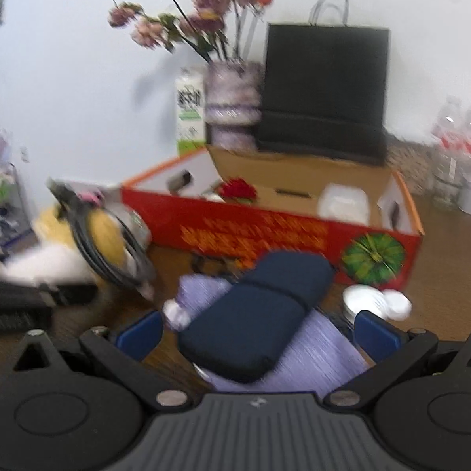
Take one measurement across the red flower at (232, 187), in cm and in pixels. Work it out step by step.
Actual size ≈ 5.7 cm
Edges: (219, 186), (256, 190)
Size in pixels = √((256 − 219)² + (190 − 186)²) = 37 px
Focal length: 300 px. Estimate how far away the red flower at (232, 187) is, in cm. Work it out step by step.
Depth = focal length × actual size ÷ size in pixels = 300 × 5.7 ÷ 37 = 46.2 cm
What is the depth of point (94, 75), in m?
0.818
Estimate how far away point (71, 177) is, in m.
1.093
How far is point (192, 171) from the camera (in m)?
0.460
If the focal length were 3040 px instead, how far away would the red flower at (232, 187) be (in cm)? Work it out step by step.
Depth = focal length × actual size ÷ size in pixels = 3040 × 5.7 ÷ 37 = 468.3 cm
